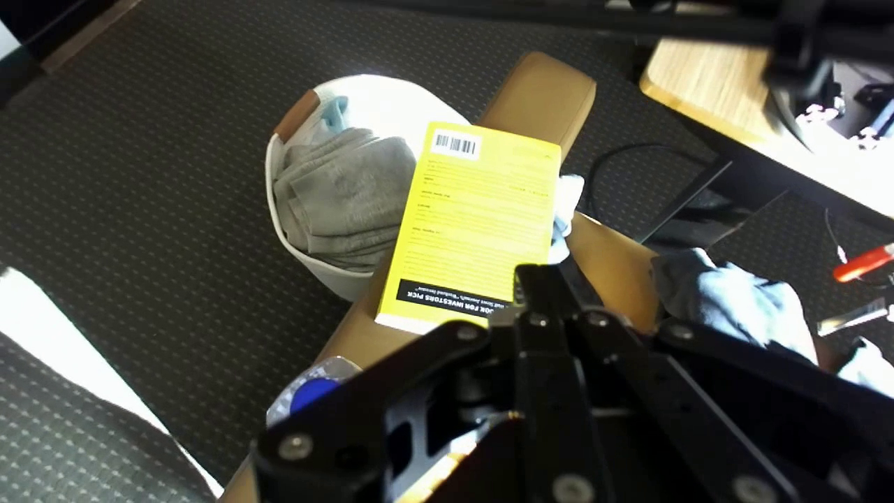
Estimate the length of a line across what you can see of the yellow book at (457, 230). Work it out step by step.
Real size ≈ 13.6 cm
Edge pixels: (403, 217), (547, 254)
Size in pixels = √((547 − 403)² + (254 − 217)²) = 149 px
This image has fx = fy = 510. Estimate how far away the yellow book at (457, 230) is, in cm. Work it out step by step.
Depth = focal length × real size ÷ size in pixels = 510 × 13.6 ÷ 149 = 46.6 cm
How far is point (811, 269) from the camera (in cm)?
138.4
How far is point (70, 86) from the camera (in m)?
1.302
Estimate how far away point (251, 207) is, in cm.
122.9
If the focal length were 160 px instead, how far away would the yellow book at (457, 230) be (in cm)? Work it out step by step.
Depth = focal length × real size ÷ size in pixels = 160 × 13.6 ÷ 149 = 14.6 cm
